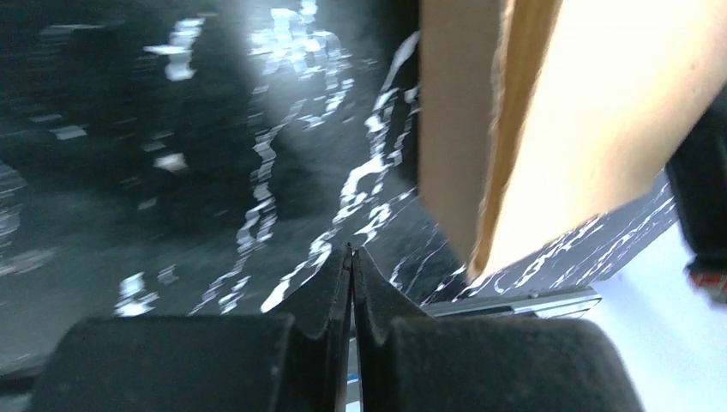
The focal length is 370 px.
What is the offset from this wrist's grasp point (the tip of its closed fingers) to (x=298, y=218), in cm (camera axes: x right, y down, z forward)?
(-2.2, -1.4, 0.7)

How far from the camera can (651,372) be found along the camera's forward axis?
1.686 feet

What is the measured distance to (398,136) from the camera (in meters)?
0.150

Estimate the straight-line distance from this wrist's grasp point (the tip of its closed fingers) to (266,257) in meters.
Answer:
0.040

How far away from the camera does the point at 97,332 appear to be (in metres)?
0.033

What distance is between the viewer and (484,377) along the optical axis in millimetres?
30

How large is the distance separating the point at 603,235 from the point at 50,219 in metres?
0.430

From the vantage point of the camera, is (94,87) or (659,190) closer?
(94,87)

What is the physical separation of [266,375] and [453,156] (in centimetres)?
11.3

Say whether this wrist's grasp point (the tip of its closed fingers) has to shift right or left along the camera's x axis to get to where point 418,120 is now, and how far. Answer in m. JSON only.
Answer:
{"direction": "right", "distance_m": 0.027}

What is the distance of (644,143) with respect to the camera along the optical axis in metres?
0.136

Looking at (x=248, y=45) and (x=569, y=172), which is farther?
(x=569, y=172)

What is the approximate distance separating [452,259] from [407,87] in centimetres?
14.7

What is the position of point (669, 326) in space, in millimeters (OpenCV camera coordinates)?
(431, 161, 503)

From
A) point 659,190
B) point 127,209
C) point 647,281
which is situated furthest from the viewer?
point 647,281

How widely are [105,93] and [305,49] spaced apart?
0.178ft

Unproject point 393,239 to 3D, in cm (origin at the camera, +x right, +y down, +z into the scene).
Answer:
(2.0, 1.6, 20.0)

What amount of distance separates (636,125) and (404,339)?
0.442 feet

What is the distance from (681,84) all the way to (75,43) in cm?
17.6

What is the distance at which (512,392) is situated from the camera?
0.030 m

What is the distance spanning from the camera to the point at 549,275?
382 millimetres

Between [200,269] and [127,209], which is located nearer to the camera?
[127,209]

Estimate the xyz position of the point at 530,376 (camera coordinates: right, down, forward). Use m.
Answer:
(0.014, 0.014, 0.031)

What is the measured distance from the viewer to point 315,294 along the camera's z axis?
3.67 inches

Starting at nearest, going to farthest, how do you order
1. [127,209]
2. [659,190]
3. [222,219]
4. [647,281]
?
[127,209] < [222,219] < [659,190] < [647,281]

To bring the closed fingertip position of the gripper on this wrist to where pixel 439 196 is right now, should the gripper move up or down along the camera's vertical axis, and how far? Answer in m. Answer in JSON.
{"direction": "up", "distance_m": 0.023}

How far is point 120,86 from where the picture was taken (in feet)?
0.307
